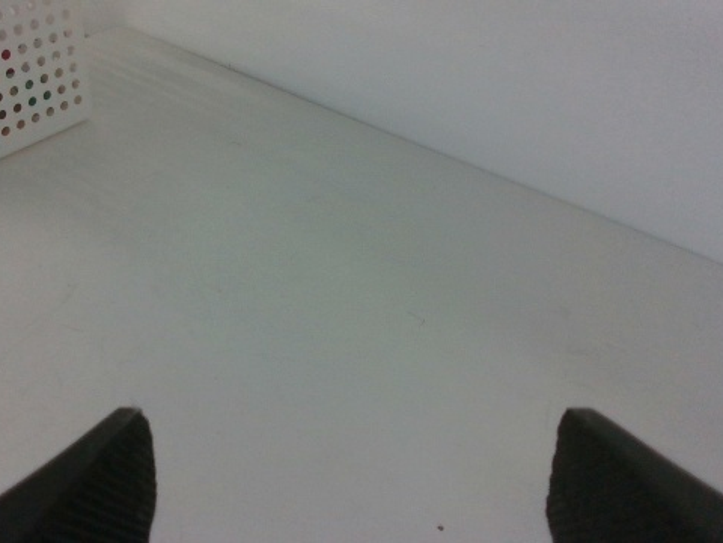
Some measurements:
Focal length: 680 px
Operator: What's the camera's distance to the surface at [643, 252]?
Robot: 0.561 m
Operator: Is the surface at [305, 109] located more distant from the camera compared to the surface at [178, 454]? Write 1 for yes and 0 for no.
Robot: 1
Operator: Range to the surface at [178, 379]?
Robot: 0.428 m
